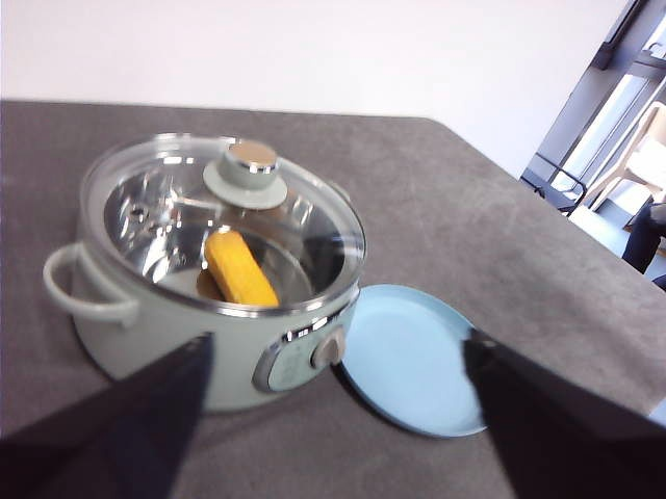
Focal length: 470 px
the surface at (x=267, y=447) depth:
404 mm
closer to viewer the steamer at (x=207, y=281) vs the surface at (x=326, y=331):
The surface at (x=326, y=331)
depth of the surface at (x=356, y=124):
1035 mm
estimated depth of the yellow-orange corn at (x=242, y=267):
449 mm
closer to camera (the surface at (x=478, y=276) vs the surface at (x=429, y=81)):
The surface at (x=478, y=276)
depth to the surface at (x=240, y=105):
918 mm
